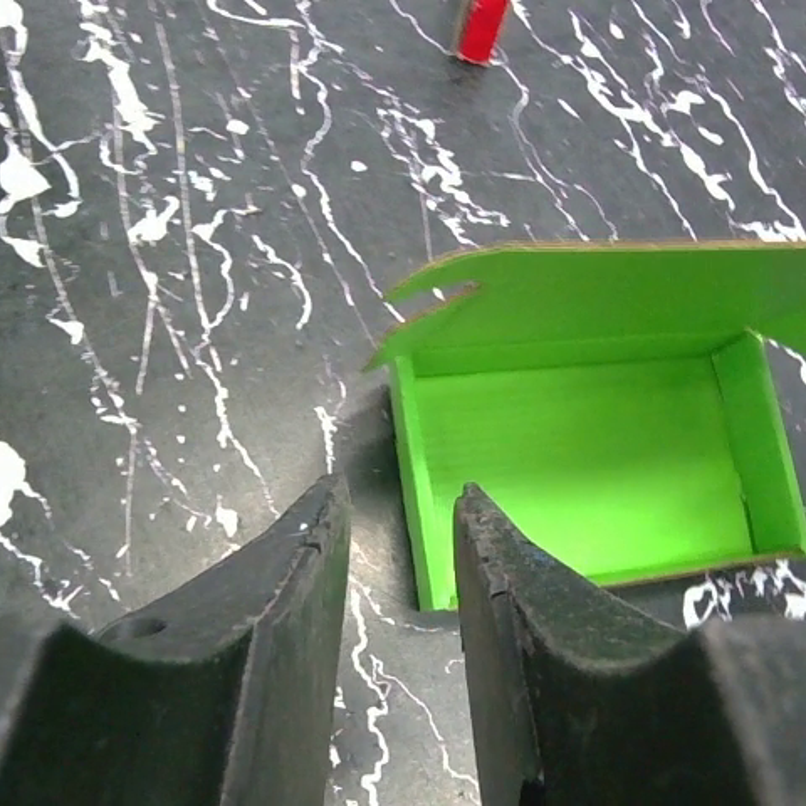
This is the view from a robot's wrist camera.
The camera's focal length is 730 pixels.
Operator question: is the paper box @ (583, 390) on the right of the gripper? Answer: Yes.
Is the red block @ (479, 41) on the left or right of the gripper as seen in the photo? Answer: Right.
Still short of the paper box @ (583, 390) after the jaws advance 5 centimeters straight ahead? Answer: Yes.
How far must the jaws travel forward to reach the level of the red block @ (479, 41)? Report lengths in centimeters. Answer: Approximately 23.3 centimeters.
